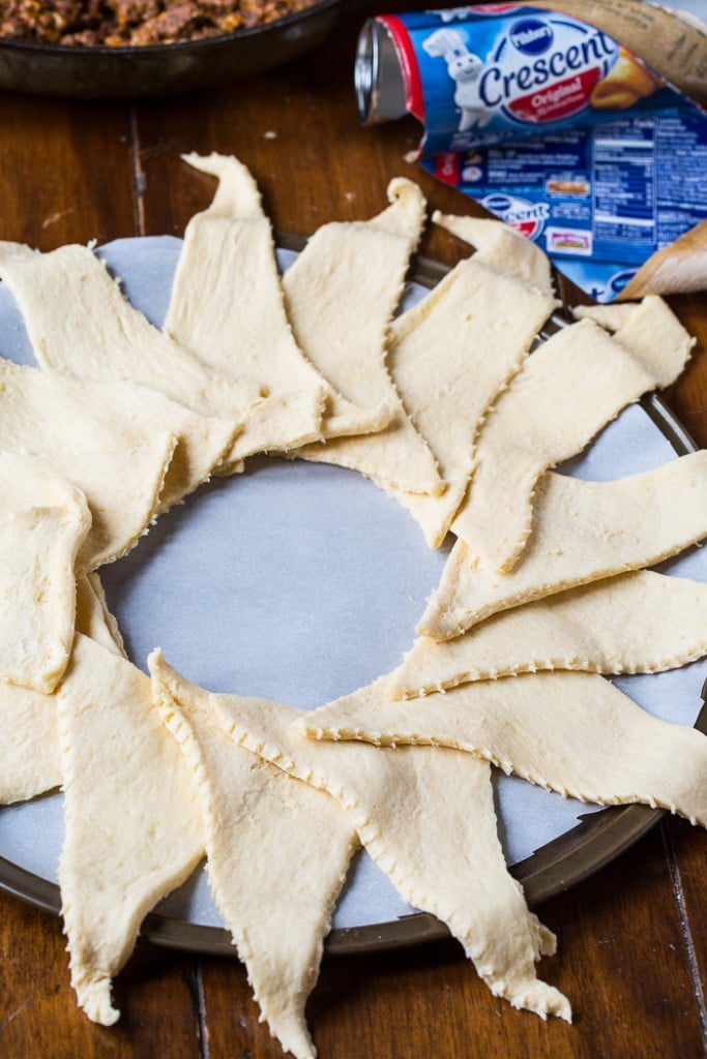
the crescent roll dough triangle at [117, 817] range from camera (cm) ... 66.8
